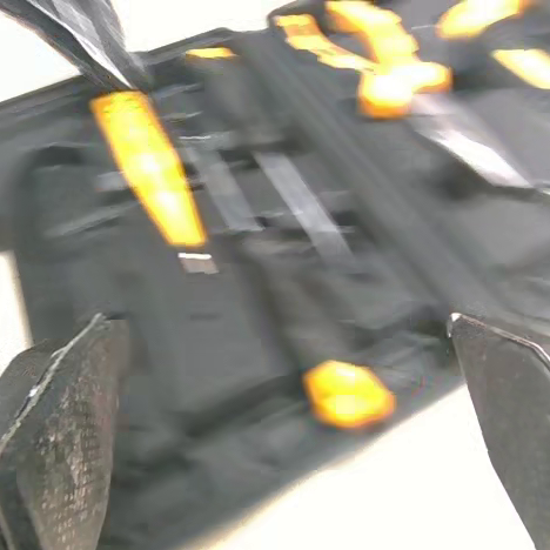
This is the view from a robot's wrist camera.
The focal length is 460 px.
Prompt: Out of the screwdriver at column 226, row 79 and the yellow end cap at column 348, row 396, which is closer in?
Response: The yellow end cap

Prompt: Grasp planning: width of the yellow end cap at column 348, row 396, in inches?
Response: Approx. 1.0 inches

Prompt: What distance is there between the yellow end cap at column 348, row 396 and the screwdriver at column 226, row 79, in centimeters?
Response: Approx. 17.7 centimeters

